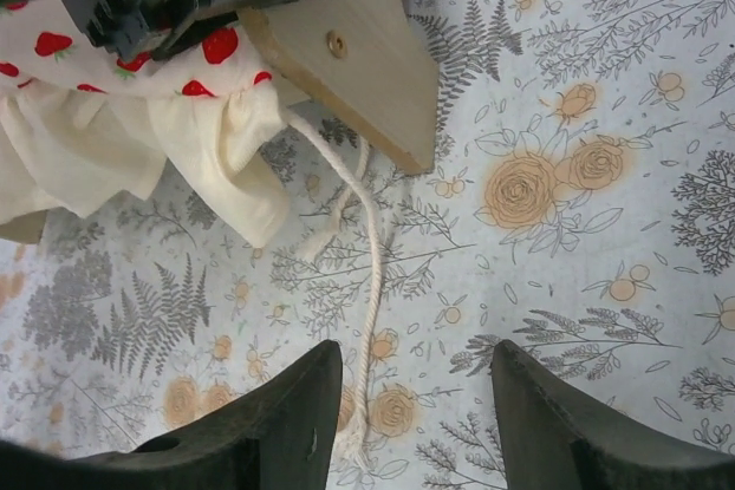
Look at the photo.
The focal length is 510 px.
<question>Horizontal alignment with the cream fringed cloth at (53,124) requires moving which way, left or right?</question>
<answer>Left.</answer>
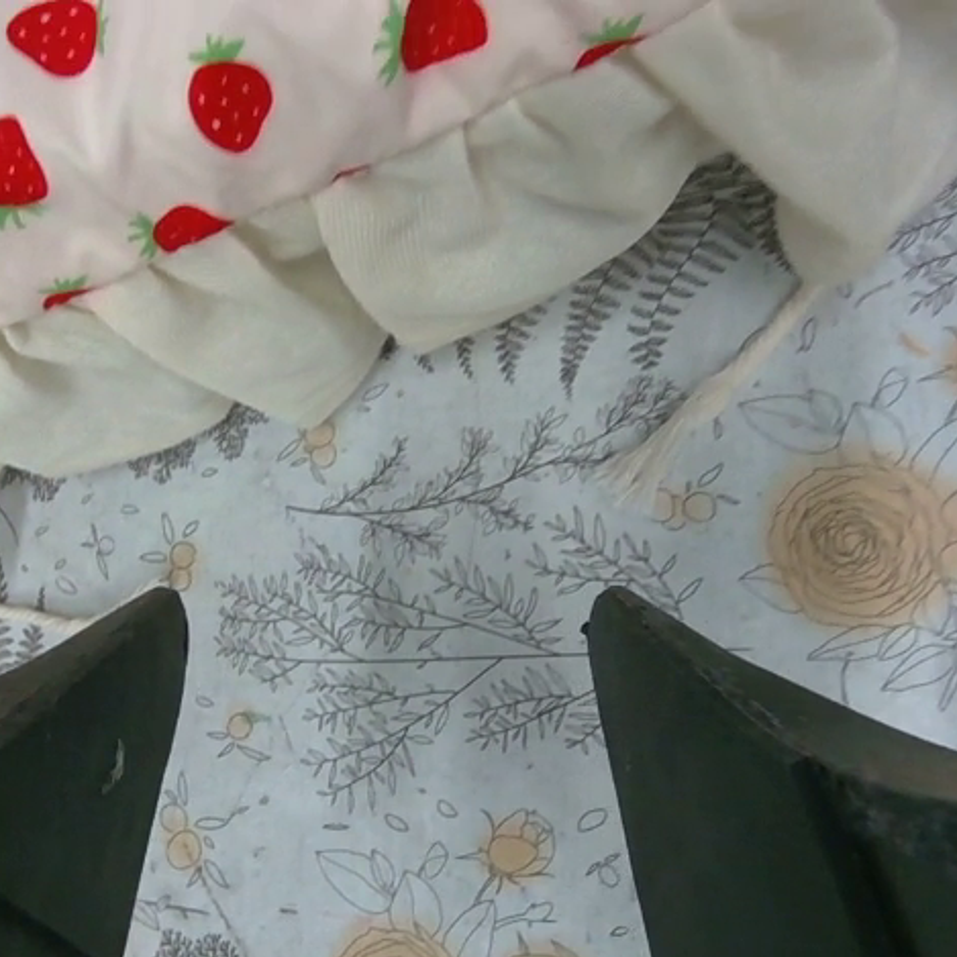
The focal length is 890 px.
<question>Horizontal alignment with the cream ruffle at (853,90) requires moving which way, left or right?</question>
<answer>Right.</answer>
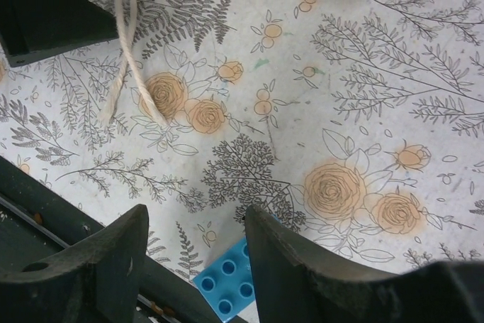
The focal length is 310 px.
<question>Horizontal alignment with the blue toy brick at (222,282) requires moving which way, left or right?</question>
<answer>Right.</answer>
